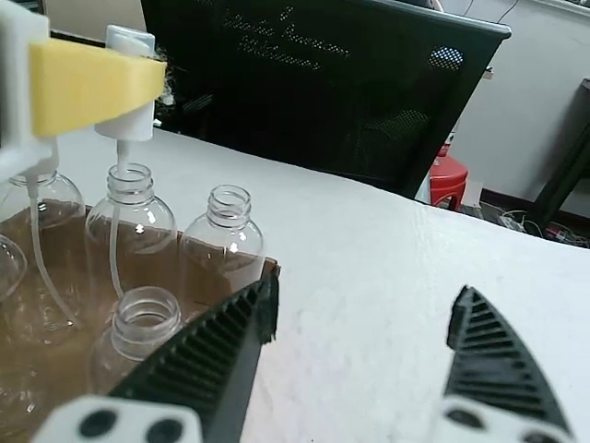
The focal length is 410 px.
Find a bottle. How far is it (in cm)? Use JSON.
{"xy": [222, 245], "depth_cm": 18.7}
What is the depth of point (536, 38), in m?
1.744
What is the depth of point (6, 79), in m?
0.096
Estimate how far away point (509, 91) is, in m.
1.876
